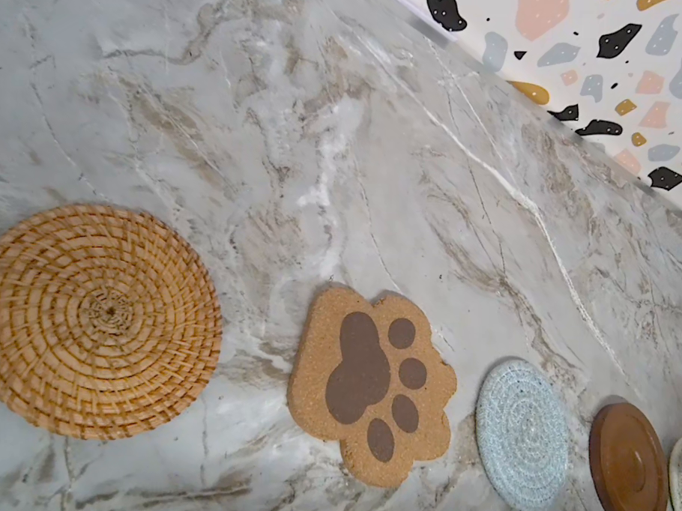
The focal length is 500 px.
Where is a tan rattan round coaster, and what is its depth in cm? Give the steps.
Location: (93, 309)
Opposite edges: (78, 438), (107, 206)
Size in pixels = sqrt((107 - 78)**2 + (438 - 206)**2) = 234 px
Actual size ~ 10.4 cm
Depth = focal length * actual size / size in pixels = 500 * 10.4 / 234 = 22.2 cm
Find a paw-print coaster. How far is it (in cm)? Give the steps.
Location: (372, 381)
Opposite edges: (360, 479), (386, 294)
Size in pixels = sqrt((386 - 360)**2 + (479 - 294)**2) = 187 px
Actual size ~ 11.2 cm
Depth = focal length * actual size / size in pixels = 500 * 11.2 / 187 = 29.9 cm
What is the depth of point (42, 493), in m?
0.213
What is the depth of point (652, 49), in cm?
51.5
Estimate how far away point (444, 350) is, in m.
0.370
